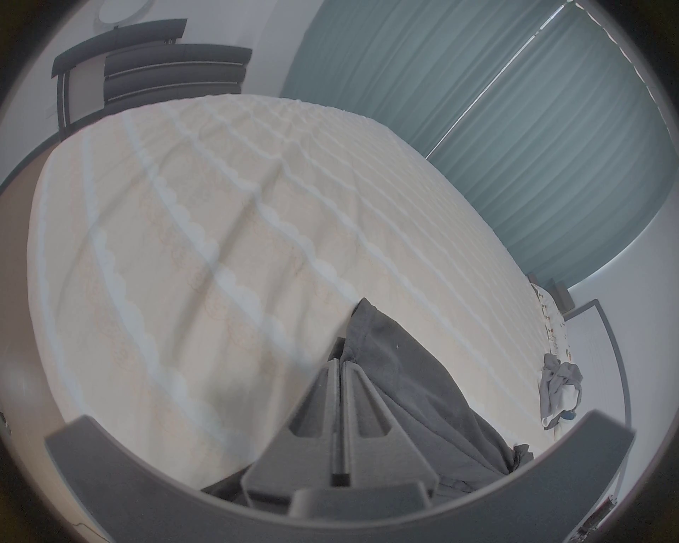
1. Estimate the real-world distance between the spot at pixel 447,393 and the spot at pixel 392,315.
about 112mm
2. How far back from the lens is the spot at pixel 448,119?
about 980mm
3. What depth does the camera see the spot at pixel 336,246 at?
about 200mm
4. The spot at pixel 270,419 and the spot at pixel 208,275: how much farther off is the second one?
about 25mm
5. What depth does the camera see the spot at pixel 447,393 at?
about 161mm
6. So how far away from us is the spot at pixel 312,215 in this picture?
about 206mm
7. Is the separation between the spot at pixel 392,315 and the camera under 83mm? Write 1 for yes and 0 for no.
0
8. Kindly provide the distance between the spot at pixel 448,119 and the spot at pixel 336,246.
about 1573mm
